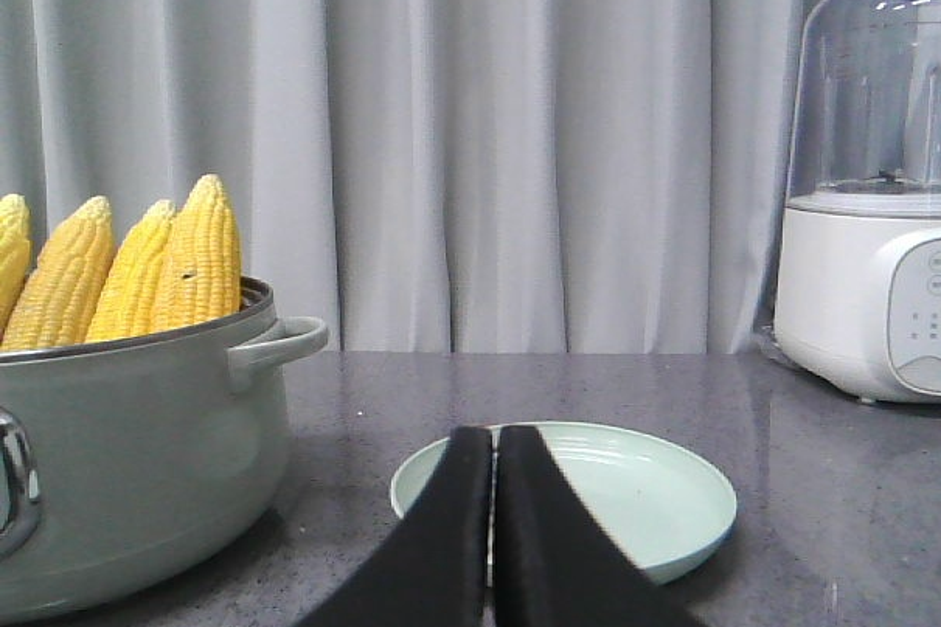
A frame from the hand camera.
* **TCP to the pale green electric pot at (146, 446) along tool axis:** 20.9 centimeters
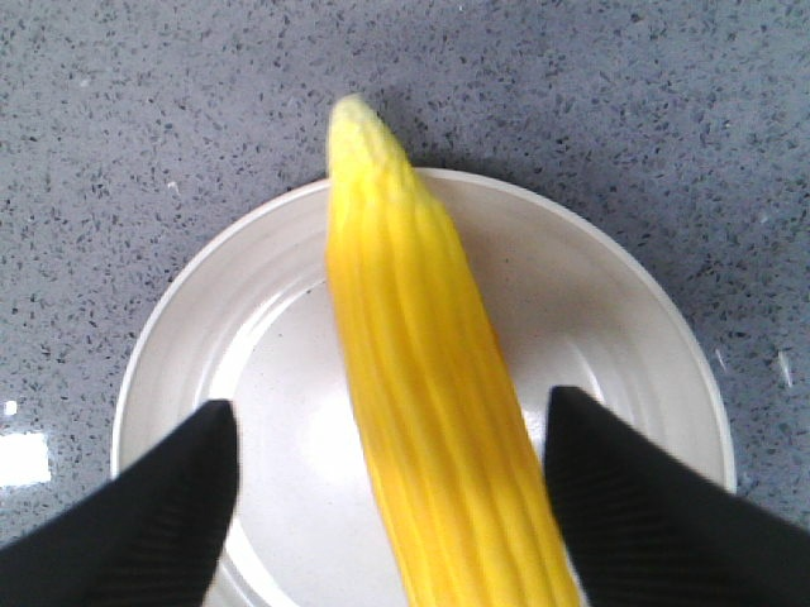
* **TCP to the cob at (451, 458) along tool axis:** 1.2 centimeters
